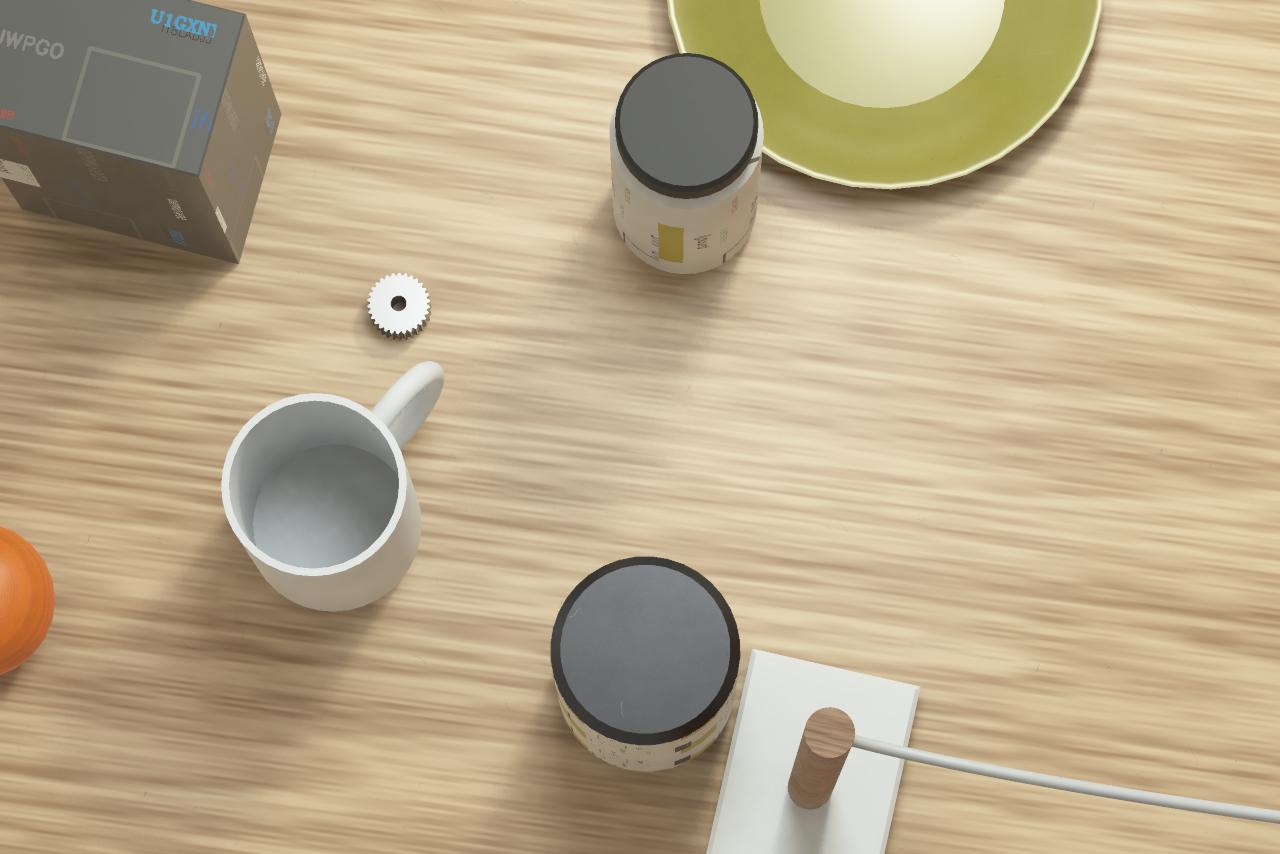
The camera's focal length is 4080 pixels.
[request] Does a 0.14 feet opening suffice to grasp the gear @ x=394, y=295 across its width?
A) No
B) Yes
[reply] B) Yes
[request] Is the mug @ x=330, y=492's width under 0.4 feet?
A) No
B) Yes
[reply] B) Yes
[request] Checking: how far is the jar @ x=685, y=163 from my camera right now?
A) 3 feet
B) 8 feet
C) 14 feet
D) 5 feet
[reply] D) 5 feet
